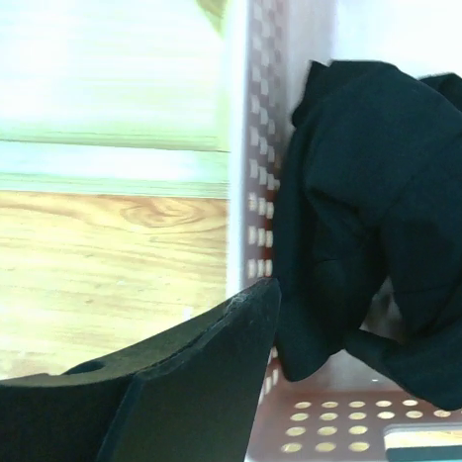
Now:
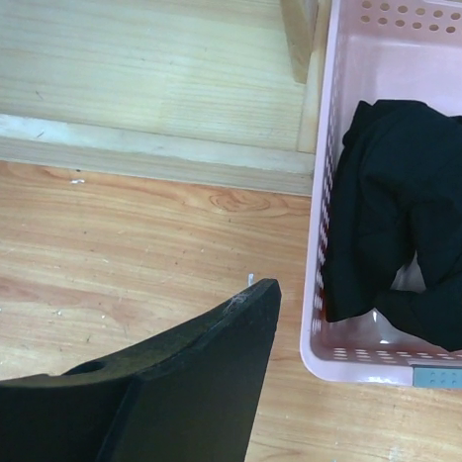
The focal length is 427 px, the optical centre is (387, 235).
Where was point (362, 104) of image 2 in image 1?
[314, 65]
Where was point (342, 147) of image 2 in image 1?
[292, 129]
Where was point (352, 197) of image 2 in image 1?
[296, 215]
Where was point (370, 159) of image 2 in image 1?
[314, 162]
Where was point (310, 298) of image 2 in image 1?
hidden
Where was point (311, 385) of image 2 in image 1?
hidden
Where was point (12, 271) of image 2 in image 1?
out of view
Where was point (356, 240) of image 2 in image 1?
[309, 272]
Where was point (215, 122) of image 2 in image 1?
[117, 107]
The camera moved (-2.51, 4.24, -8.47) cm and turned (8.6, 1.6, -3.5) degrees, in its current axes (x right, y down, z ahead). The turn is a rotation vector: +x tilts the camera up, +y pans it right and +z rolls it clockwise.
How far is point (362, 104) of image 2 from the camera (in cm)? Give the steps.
Match in image 1: (314, 65)
Lens distortion: small
With the camera's turn undone = (314, 65) rotated by (-8.6, -1.6, 3.5) degrees = (314, 131)
Parallax in x = 314 - 362 = -48 px
Pixels from centre = 314 - 387 = -73 px
Depth = (focal length * move right - pixels from centre * move ahead) / parallax = (427 * (-2.51) - (-73) * (-8.47)) / (-48) = (-1071.77 - 618.31) / (-48) = -1690.08 / (-48) = 35.2 cm
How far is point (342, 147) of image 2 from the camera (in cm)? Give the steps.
Match in image 1: (292, 129)
Lens distortion: small
With the camera's turn undone = (292, 129) rotated by (-8.6, -1.6, 3.5) degrees = (287, 189)
Parallax in x = 287 - 342 = -55 px
Pixels from centre = 287 - 387 = -100 px
Depth = (focal length * move right - pixels from centre * move ahead) / parallax = (427 * (-2.51) - (-100) * (-8.47)) / (-55) = (-1071.77 - 847) / (-55) = -1918.77 / (-55) = 34.9 cm
